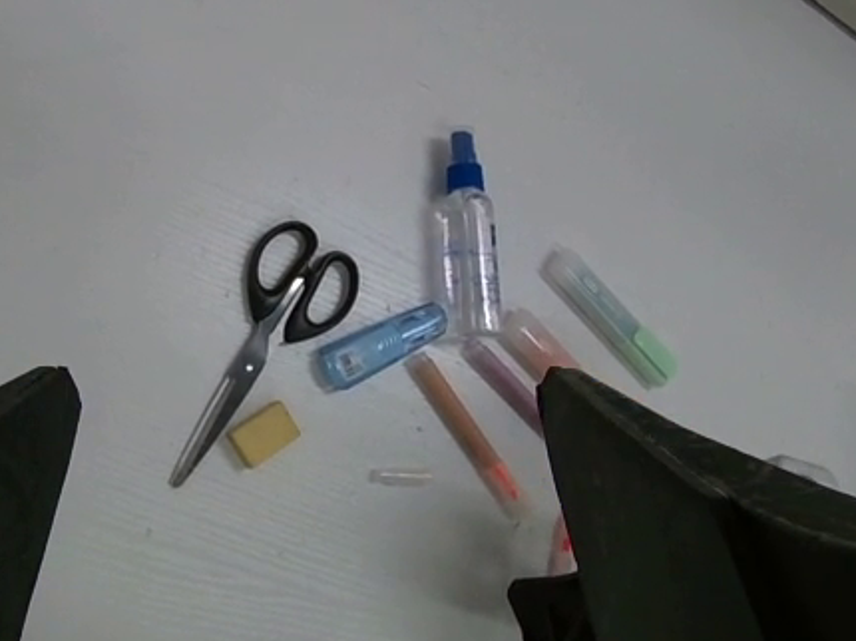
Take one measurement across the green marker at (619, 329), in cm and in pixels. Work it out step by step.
True size ≈ 11.7 cm
Edge pixels: (548, 255), (668, 381)
Apparent size = √((668 − 548)² + (381 − 255)²) = 174 px
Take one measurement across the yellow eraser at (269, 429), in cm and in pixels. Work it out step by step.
True size ≈ 3.4 cm
Edge pixels: (236, 452), (290, 416)
Apparent size = √((290 − 236)² + (452 − 416)²) = 65 px
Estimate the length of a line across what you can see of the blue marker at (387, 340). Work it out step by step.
True size ≈ 8.8 cm
Edge pixels: (315, 377), (445, 312)
Apparent size = √((445 − 315)² + (377 − 312)²) = 145 px
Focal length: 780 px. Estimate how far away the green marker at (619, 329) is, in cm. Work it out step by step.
Depth = focal length × true size ÷ apparent size = 780 × 11.7 ÷ 174 = 52.4 cm
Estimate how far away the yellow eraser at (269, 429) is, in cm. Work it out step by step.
Depth = focal length × true size ÷ apparent size = 780 × 3.4 ÷ 65 = 40.8 cm
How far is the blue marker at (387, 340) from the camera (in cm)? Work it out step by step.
Depth = focal length × true size ÷ apparent size = 780 × 8.8 ÷ 145 = 47.3 cm
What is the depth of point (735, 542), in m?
0.078
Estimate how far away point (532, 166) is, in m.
0.515
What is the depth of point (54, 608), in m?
0.362
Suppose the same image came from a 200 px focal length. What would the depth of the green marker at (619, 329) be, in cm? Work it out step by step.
Depth = focal length × true size ÷ apparent size = 200 × 11.7 ÷ 174 = 13.4 cm
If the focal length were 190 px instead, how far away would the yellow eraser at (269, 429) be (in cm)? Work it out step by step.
Depth = focal length × true size ÷ apparent size = 190 × 3.4 ÷ 65 = 9.9 cm
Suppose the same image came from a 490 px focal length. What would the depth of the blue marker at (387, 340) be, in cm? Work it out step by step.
Depth = focal length × true size ÷ apparent size = 490 × 8.8 ÷ 145 = 29.7 cm
